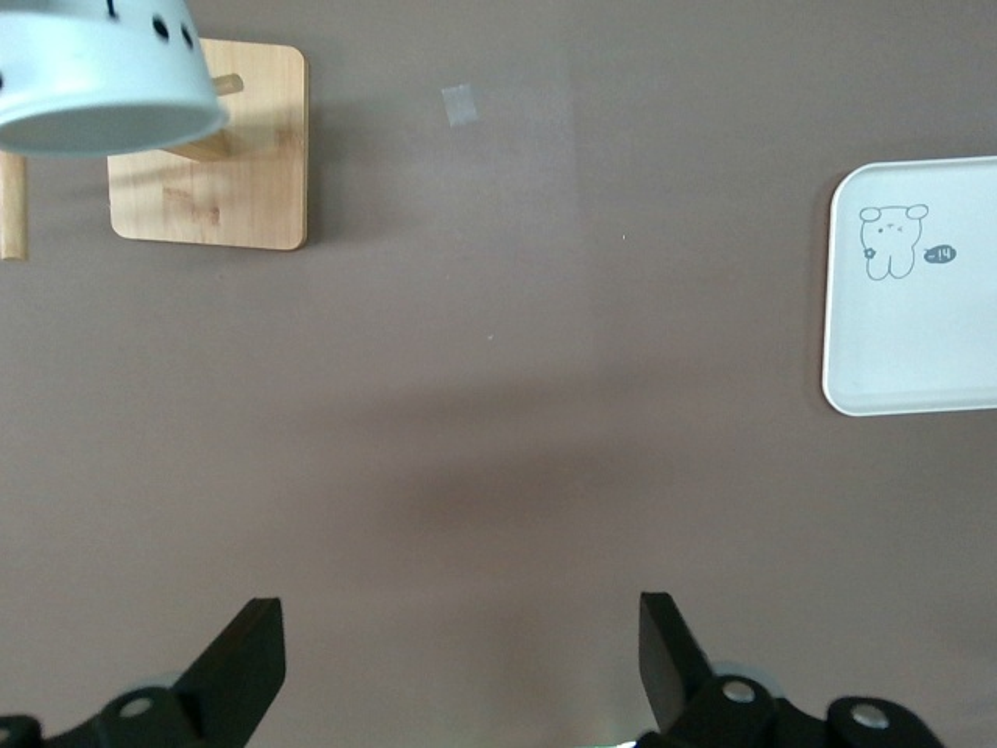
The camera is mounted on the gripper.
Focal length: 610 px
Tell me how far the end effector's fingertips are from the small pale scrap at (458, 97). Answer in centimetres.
43.9
